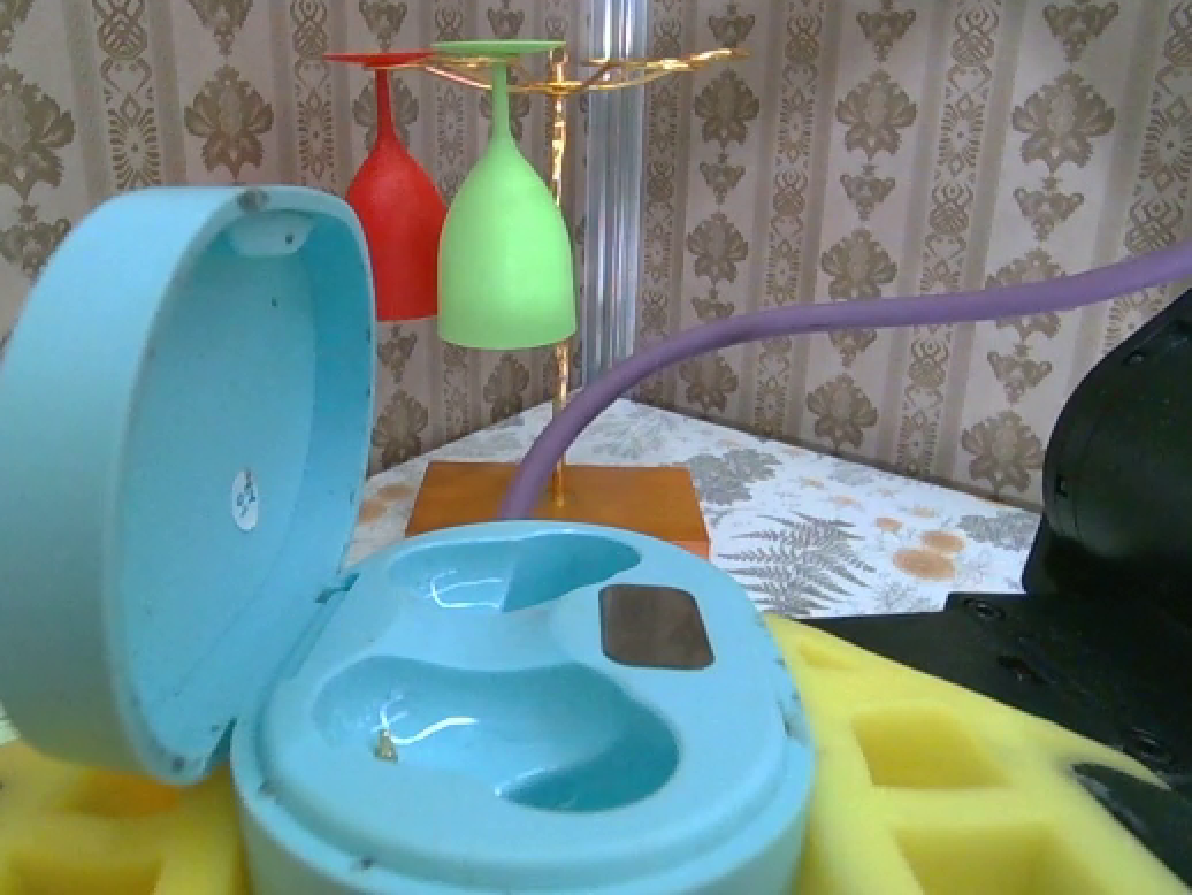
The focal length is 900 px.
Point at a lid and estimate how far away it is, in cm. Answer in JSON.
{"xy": [171, 470], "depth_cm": 6.6}
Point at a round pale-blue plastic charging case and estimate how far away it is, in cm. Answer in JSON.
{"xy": [431, 721], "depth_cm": 6.7}
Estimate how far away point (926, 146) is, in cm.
73.8
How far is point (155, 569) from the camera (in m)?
0.063
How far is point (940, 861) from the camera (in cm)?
5.5
